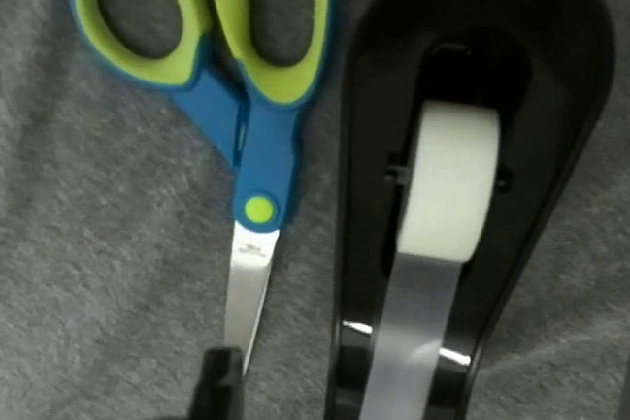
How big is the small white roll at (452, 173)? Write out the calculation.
Physical size ≈ 4.0 cm
Edges: (437, 258), (465, 104)
Size in the image = √((465 − 437)² + (258 − 104)²) = 157 px
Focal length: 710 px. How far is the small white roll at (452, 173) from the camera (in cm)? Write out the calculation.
Depth = focal length × physical size / size in the image = 710 × 4.0 / 157 = 18.1 cm
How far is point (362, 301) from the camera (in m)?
0.218
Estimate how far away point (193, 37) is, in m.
0.221
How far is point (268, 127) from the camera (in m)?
0.234
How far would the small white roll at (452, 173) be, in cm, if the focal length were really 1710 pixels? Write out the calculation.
Depth = focal length × physical size / size in the image = 1710 × 4.0 / 157 = 43.6 cm
